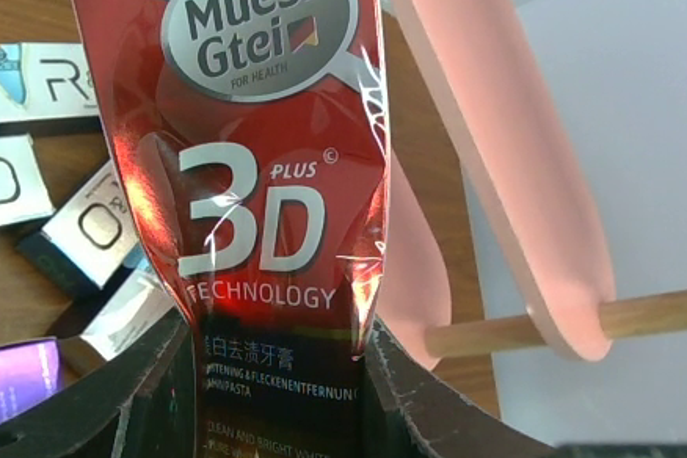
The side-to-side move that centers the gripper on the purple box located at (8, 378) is fourteen centimetres to the left.
